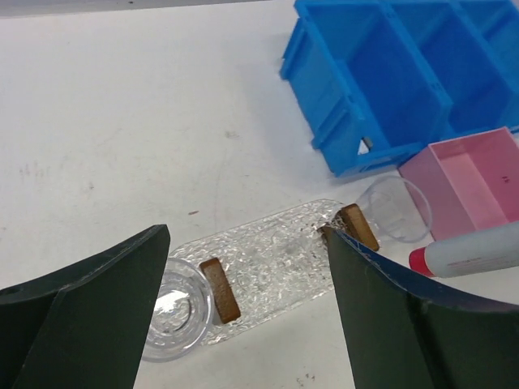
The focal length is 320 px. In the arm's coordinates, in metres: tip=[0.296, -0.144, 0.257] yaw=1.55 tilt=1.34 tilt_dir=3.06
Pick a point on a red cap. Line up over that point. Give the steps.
Red cap: at (417, 257)
Going straight down, the gripper lands at: (209, 288)
Offset right in the picture ≈ 0.175 m
Offset up in the picture ≈ 0.029 m
Picture right, in the arm's axes = (cos(yaw), sin(yaw)) = (cos(1.55), sin(1.55)) = (0.021, 1.000)
Picture up, in the arm's axes = (-sin(yaw), cos(yaw)) = (-1.000, 0.021)
Move = offset right × picture right + offset up × picture up = 0.175 × (0.021, 1.000) + 0.029 × (-1.000, 0.021) = (-0.025, 0.176) m
New position = tip + move = (0.296, -0.144) + (-0.025, 0.176) = (0.271, 0.032) m
Length of the move = √((-0.025)² + 0.176²) = 0.178 m
Lined up before the move (within 0.02 m)? 0.178 ≥ 0.02, so no
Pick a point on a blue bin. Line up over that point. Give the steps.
Blue bin: at (397, 77)
Going straight down, the gripper lands at: (209, 288)
Offset right in the picture ≈ 0.255 m
Offset up in the picture ≈ 0.325 m
Picture right, in the arm's axes = (cos(yaw), sin(yaw)) = (cos(1.55), sin(1.55)) = (0.021, 1.000)
Picture up, in the arm's axes = (-sin(yaw), cos(yaw)) = (-1.000, 0.021)
Move = offset right × picture right + offset up × picture up = 0.255 × (0.021, 1.000) + 0.325 × (-1.000, 0.021) = (-0.320, 0.262) m
New position = tip + move = (0.296, -0.144) + (-0.320, 0.262) = (-0.024, 0.118) m
Length of the move = √((-0.320)² + 0.262²) = 0.414 m
Lined up before the move (within 0.02 m)? 0.414 ≥ 0.02, so no
